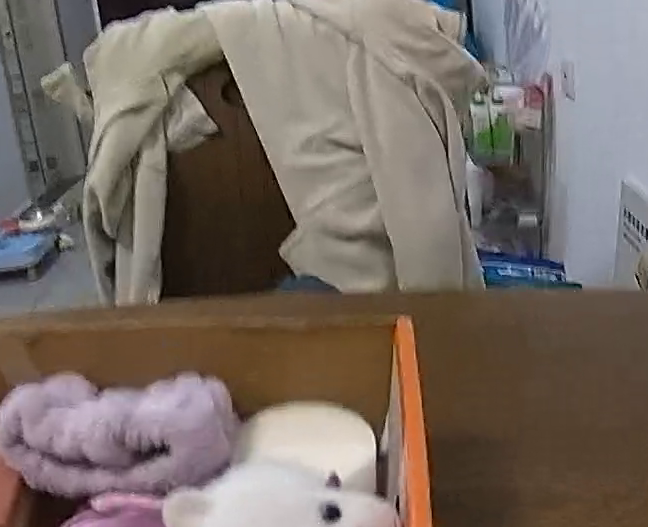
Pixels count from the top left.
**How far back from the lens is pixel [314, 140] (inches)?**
About 37.1 in

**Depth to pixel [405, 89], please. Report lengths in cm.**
About 91.3 cm

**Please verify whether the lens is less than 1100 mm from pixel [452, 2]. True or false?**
False

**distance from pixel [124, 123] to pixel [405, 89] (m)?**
About 0.357 m

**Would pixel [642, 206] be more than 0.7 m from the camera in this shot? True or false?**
True

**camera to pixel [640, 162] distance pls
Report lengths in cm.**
About 121.8 cm

